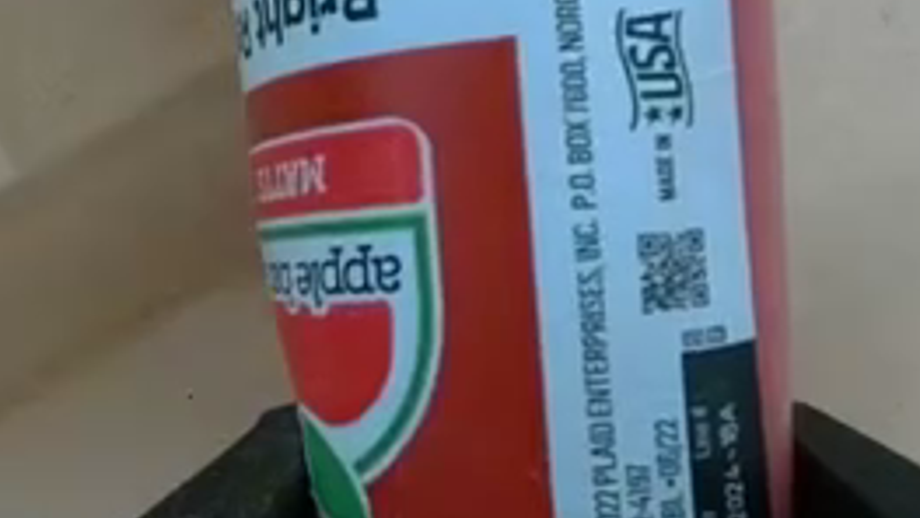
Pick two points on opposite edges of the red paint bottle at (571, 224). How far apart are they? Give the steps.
Physical size ≈ 4.1 cm
Endpoints: (260, 242), (780, 212)
Size in pixels = √((780 − 260)² + (242 − 212)²) = 521 px
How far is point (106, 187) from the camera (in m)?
0.13
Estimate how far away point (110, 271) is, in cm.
12.9
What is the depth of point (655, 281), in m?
0.08
